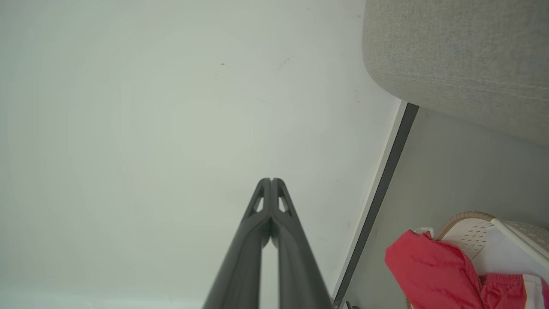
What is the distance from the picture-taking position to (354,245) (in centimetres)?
88.6

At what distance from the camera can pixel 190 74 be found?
1.841 feet

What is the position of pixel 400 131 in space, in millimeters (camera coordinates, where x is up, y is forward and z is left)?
(128, 663, -412)

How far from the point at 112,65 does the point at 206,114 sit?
265 millimetres

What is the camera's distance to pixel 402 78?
268mm

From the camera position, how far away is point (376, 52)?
29.7 cm

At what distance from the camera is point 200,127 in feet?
2.066

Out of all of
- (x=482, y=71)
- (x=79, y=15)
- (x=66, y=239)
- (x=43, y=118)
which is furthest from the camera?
(x=66, y=239)

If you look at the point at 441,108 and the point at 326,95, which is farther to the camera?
the point at 326,95

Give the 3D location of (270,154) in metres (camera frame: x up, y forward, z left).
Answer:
(0.056, 0.682, 0.009)

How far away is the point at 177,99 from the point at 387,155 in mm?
682

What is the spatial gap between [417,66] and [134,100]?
26.04 inches

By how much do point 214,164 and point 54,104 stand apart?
1.574ft

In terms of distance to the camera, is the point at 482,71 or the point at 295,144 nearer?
the point at 482,71

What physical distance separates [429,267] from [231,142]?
0.578 metres

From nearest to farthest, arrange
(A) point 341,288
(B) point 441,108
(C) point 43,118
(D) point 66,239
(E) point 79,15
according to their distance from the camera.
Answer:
(B) point 441,108 → (E) point 79,15 → (C) point 43,118 → (D) point 66,239 → (A) point 341,288

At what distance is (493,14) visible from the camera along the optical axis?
0.438 ft

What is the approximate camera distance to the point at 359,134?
2.193 feet

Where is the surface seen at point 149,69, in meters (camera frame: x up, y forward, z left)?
(0.272, 0.547, 0.328)

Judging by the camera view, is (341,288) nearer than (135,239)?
No

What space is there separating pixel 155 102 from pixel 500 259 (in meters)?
0.863

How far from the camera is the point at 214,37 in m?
0.524

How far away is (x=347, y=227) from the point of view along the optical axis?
0.851m
